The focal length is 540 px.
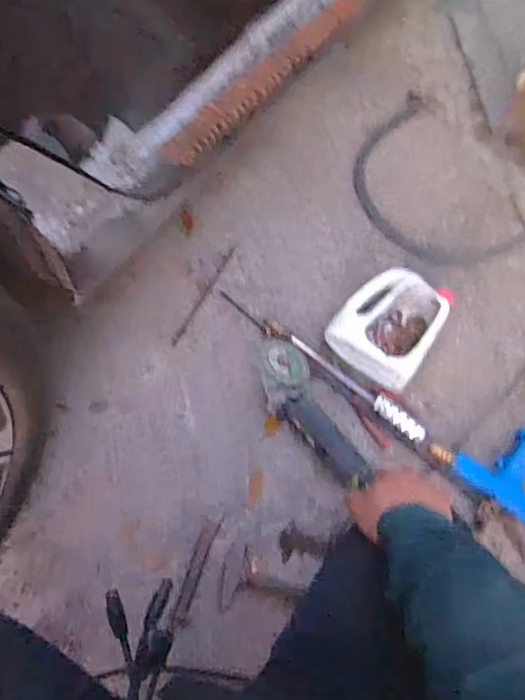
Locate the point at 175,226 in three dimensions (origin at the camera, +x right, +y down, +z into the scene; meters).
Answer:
(-0.190, -0.271, 1.171)

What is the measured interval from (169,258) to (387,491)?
2.354 ft

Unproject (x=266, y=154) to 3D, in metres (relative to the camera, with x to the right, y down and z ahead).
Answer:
(0.010, -0.483, 1.321)

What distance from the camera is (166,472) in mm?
912

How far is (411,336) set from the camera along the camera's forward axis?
3.581 feet

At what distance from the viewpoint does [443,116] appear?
4.695 feet

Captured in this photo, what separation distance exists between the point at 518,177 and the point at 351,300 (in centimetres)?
61.7

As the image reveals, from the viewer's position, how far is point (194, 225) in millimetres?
1185

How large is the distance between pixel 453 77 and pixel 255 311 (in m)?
0.968

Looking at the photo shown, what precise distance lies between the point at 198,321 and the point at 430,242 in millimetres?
546

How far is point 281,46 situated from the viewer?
0.812 m

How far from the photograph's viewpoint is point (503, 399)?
1.004 m

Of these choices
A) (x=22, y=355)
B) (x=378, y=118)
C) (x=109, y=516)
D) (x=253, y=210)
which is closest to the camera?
(x=22, y=355)

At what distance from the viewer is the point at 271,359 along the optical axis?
921 millimetres

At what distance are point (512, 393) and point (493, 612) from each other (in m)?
0.693

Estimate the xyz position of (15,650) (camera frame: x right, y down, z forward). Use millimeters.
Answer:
(-340, 414, 737)

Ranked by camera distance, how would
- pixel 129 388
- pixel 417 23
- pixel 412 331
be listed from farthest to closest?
1. pixel 417 23
2. pixel 412 331
3. pixel 129 388

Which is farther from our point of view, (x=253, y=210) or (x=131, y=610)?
(x=253, y=210)

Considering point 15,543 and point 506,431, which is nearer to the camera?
point 15,543

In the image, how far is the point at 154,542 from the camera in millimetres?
856

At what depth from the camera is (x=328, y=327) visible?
1.021m

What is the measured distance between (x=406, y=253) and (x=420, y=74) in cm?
65.0
